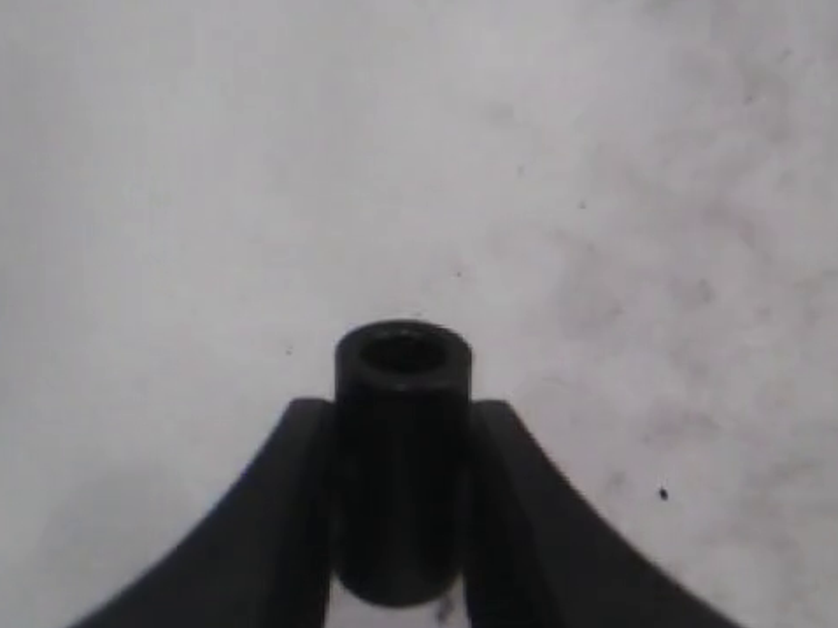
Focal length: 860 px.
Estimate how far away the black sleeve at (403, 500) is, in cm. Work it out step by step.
Real span ≈ 3.7 cm
Opposite edges: (403, 320), (403, 607)
Span in the image = 607 − 320 = 287 px
Distance = focal length × real span / span in the image = 860 × 3.7 / 287 = 11.1 cm
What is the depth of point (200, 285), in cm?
17.0
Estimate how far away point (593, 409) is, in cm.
17.7
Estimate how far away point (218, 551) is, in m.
0.078
